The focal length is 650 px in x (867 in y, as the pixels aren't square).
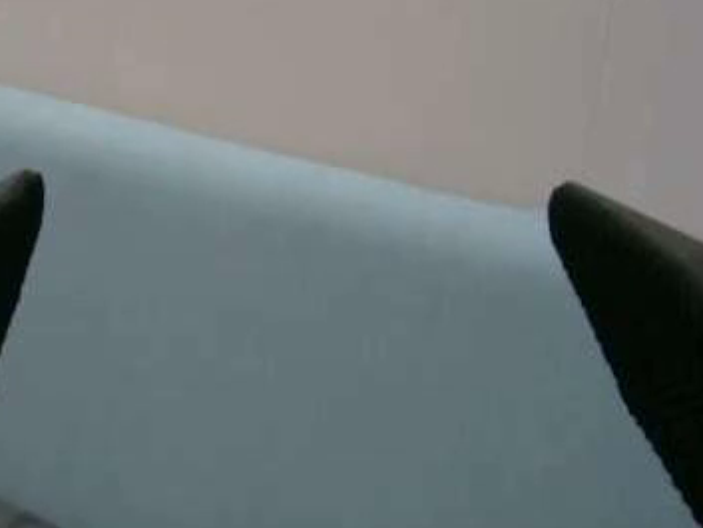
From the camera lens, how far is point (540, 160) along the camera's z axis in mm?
766

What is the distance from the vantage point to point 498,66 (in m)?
0.753

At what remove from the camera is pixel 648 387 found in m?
0.112

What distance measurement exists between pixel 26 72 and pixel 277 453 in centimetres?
50.0

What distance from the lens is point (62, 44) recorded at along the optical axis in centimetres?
78.0

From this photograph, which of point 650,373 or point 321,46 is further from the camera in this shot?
point 321,46

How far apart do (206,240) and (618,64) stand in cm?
46.8

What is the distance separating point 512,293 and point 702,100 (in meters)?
0.276

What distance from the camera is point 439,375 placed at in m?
0.670

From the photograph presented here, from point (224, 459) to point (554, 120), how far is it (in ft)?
1.506

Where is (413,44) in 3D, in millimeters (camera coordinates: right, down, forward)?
(68, -190, 756)

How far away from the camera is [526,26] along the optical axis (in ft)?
2.443

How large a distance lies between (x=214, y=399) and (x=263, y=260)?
4.88 inches

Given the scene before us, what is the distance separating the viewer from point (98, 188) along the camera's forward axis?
67.3 centimetres

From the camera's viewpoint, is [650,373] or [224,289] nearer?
[650,373]

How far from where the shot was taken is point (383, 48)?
2.487ft

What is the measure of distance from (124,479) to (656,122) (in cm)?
64.9

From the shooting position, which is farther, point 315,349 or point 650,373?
point 315,349

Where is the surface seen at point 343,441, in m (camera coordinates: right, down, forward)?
(-0.012, 0.135, 0.677)

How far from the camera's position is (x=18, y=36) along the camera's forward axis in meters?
0.783

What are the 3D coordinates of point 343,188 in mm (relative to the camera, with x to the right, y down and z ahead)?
(-11, -59, 678)
